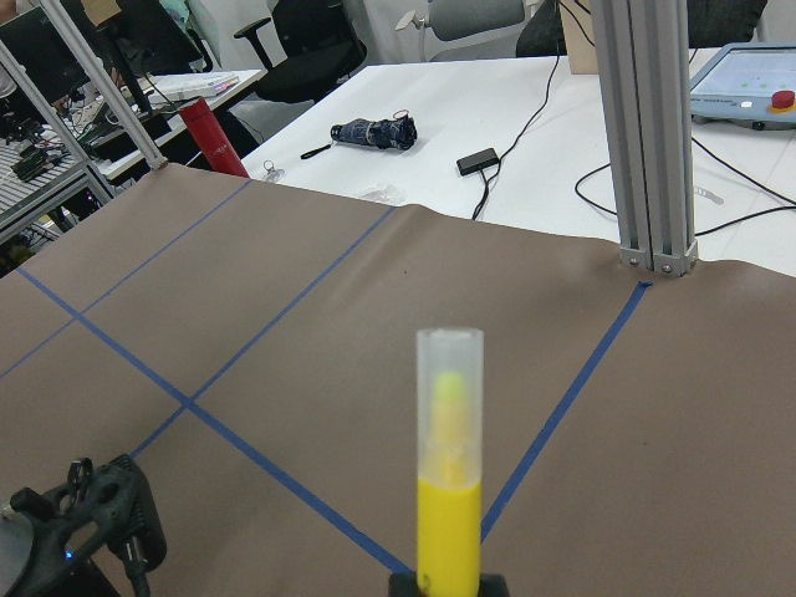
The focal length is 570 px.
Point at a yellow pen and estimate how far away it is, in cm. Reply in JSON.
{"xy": [449, 353], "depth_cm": 14.1}
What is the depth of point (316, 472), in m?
0.548
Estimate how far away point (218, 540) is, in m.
0.530
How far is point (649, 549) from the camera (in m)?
0.398
